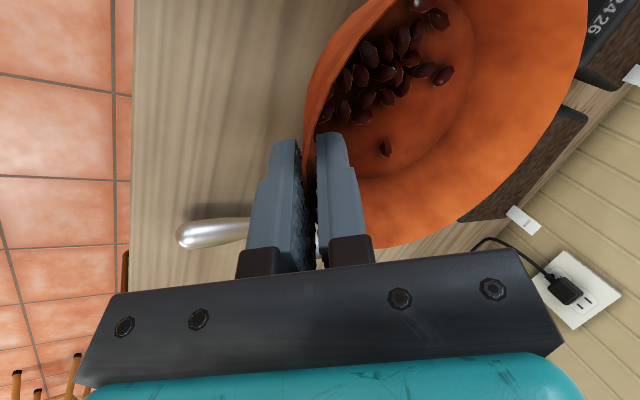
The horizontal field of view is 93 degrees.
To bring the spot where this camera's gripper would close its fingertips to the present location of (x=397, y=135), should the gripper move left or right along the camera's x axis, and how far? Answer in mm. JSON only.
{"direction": "right", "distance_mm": 44}

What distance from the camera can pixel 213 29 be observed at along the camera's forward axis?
0.17 meters

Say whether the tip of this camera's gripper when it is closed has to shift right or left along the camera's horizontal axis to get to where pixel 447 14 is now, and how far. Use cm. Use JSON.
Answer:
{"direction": "right", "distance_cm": 5.4}

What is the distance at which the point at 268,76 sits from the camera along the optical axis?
20.5 centimetres

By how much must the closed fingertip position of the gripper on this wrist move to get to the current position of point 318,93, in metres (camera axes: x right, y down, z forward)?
(0.002, -0.021, -0.037)

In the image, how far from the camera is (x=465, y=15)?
135 mm

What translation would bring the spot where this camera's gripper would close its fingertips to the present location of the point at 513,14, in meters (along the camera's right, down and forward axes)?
(0.081, -0.064, -0.007)

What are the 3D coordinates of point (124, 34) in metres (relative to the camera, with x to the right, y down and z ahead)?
(-0.541, -0.458, 0.838)

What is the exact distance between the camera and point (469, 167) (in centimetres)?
17.3

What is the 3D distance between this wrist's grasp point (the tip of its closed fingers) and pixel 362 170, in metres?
0.05

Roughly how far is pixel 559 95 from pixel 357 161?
9.7cm

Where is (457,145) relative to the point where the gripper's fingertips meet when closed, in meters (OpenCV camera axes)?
(0.082, -0.019, 0.045)

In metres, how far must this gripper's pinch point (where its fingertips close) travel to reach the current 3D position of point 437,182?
0.09

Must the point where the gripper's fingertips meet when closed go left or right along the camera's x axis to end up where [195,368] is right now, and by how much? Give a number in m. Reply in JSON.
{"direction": "left", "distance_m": 0.022}

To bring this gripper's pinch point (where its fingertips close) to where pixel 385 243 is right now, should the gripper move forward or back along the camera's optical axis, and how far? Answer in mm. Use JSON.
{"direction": "forward", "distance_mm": 30}

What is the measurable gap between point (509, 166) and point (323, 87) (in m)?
0.13

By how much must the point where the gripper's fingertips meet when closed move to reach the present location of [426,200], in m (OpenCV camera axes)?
(0.064, 0.013, 0.046)

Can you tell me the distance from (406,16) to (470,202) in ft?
0.34

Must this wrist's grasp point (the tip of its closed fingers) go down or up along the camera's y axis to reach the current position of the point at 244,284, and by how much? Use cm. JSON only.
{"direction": "down", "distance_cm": 3.2}

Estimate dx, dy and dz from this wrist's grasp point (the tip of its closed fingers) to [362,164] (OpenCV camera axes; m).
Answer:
(0.026, -0.007, 0.038)
